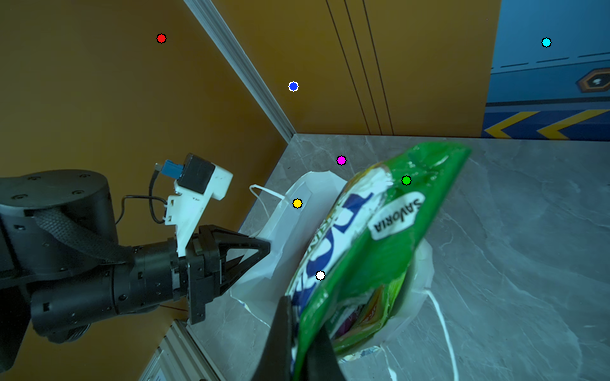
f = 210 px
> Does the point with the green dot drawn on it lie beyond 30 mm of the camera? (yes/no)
Yes.
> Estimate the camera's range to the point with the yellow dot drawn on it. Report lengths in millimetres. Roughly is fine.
301
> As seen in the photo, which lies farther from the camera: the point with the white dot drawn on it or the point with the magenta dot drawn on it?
point with the magenta dot drawn on it
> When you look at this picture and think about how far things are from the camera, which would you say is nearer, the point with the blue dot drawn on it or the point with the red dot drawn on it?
point with the red dot drawn on it
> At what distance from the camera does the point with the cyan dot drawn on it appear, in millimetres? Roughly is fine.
337
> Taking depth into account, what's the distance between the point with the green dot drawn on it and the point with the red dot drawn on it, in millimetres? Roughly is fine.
694
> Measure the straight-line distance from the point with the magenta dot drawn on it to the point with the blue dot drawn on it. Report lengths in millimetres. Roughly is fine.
269
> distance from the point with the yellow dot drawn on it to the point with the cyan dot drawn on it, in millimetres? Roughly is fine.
457
